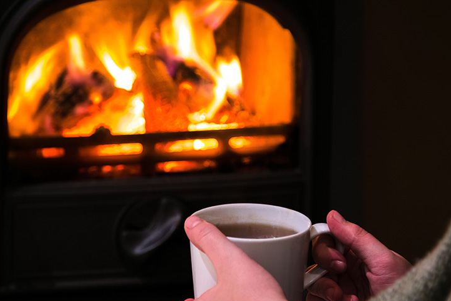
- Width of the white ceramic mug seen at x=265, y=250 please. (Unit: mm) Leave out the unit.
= 71
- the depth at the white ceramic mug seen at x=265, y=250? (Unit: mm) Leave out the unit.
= 594
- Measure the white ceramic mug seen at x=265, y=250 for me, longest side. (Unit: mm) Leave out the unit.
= 113
